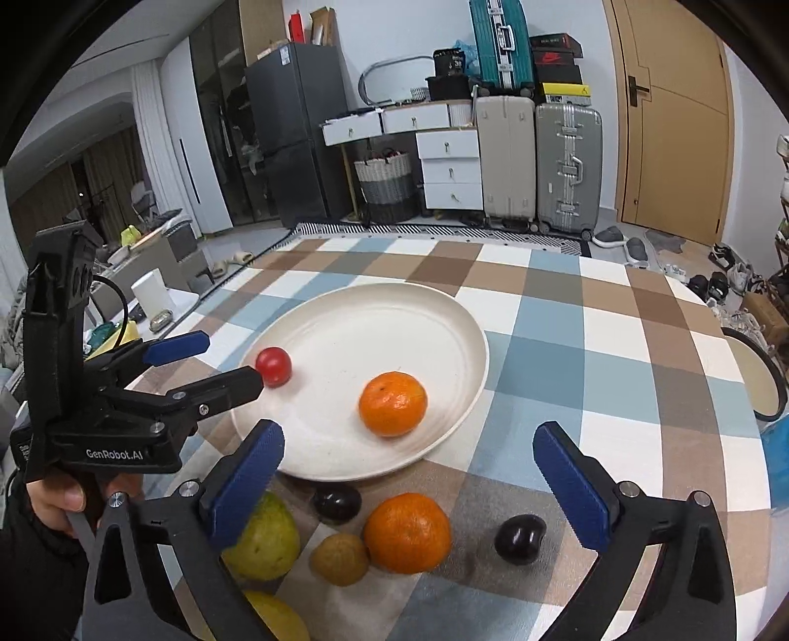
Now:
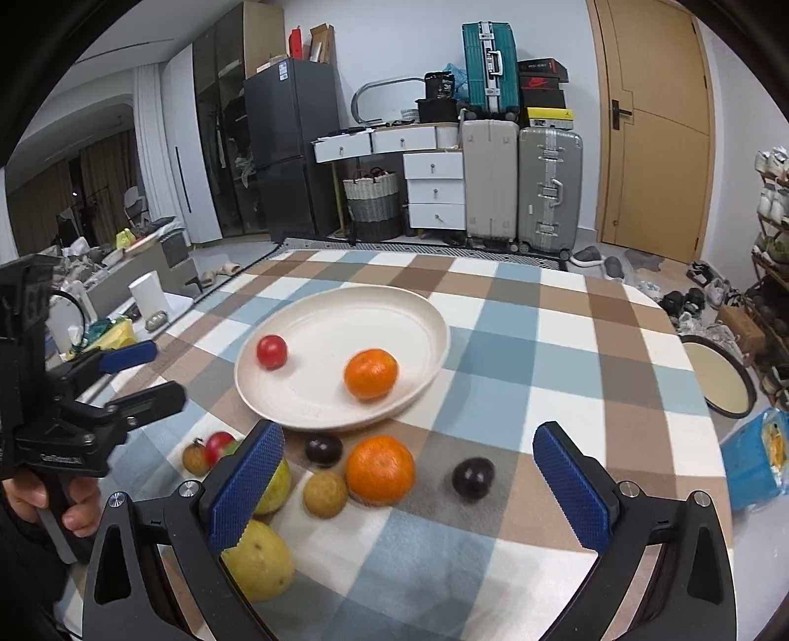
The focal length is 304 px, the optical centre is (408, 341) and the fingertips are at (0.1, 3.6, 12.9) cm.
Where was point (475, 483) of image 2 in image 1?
[524, 548]
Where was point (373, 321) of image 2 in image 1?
[393, 325]
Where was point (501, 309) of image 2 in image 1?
[541, 308]
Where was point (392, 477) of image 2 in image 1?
[423, 540]
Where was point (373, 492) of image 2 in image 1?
[400, 557]
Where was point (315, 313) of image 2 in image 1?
[323, 318]
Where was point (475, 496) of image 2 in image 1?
[523, 563]
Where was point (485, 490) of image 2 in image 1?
[535, 554]
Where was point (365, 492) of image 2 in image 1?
[389, 556]
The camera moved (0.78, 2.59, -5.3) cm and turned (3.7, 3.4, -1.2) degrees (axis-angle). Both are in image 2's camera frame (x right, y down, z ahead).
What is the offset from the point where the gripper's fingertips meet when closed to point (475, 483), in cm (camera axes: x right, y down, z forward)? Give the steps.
Match in image 1: (524, 548)
Lens distortion: too large to triangulate
Estimated depth ≈ 16.3 cm
Right of the camera ≈ 4.0 cm
Down from the camera ≈ 8.4 cm
From the fingertips = (right, down, depth) - fingertips = (4.0, 8.4, 16.3) - (0.1, 3.6, 12.9) = (3.9, 4.8, 3.4) cm
Between the fingers? no
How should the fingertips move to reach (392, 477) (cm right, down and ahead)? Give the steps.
Match in image 1: (423, 540)
Lens distortion: too large to triangulate
Estimated depth ≈ 16.2 cm
Right of the camera ≈ -0.9 cm
Down from the camera ≈ 7.8 cm
From the fingertips = (right, down, depth) - fingertips = (-0.9, 7.8, 16.2) - (0.1, 3.6, 12.9) = (-1.0, 4.2, 3.3) cm
Between the fingers? no
